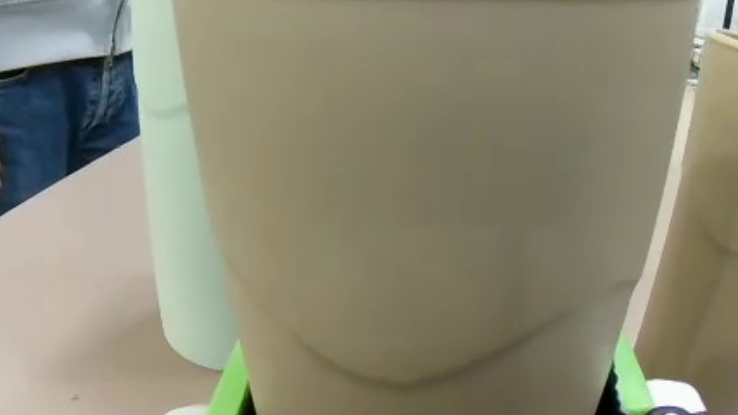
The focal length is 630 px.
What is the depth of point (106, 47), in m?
0.675
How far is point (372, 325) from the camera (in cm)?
7.4
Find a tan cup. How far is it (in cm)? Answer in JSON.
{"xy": [434, 248], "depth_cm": 6.8}
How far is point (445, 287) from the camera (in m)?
0.070
